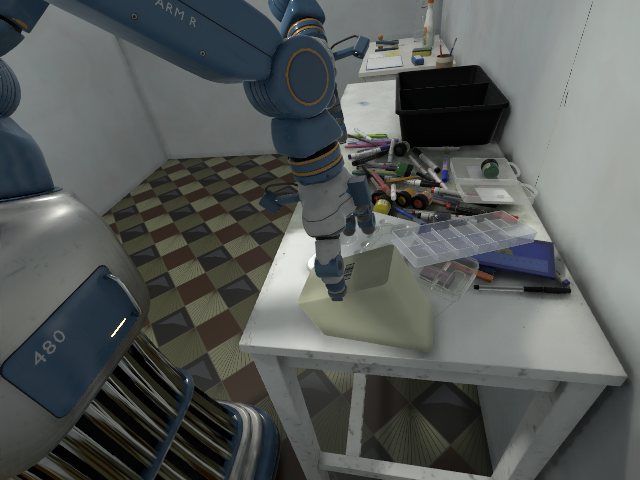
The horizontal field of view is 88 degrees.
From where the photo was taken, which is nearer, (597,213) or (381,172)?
(597,213)

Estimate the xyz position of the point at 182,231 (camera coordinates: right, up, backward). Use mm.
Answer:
(-912, 56, -2213)

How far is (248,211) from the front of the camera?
230.4cm

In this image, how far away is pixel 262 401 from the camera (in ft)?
4.046

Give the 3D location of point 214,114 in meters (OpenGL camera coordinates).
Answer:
(-0.916, 1.089, -2.895)

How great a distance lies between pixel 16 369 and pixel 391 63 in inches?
72.38

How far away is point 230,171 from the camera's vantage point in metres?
2.859

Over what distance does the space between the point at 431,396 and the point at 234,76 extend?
47.88 inches

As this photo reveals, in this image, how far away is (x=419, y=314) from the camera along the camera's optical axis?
465 mm

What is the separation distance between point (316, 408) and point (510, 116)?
1097mm

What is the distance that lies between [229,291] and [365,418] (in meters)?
0.911

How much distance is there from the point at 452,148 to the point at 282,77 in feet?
2.528

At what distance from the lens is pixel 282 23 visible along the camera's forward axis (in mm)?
527

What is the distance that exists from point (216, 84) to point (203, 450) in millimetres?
2673

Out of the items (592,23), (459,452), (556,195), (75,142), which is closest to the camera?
(592,23)

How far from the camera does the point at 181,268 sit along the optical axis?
1908mm

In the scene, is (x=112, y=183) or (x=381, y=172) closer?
(x=381, y=172)

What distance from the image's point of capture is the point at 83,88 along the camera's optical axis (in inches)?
93.30

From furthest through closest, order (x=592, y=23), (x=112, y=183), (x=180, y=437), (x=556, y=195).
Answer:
(x=112, y=183), (x=180, y=437), (x=556, y=195), (x=592, y=23)

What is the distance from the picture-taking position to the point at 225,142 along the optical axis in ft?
9.996

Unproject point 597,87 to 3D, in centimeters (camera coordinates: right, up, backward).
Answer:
(40.7, 22.4, -48.9)

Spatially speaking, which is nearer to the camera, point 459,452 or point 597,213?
point 597,213

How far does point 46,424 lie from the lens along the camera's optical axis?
0.438 metres
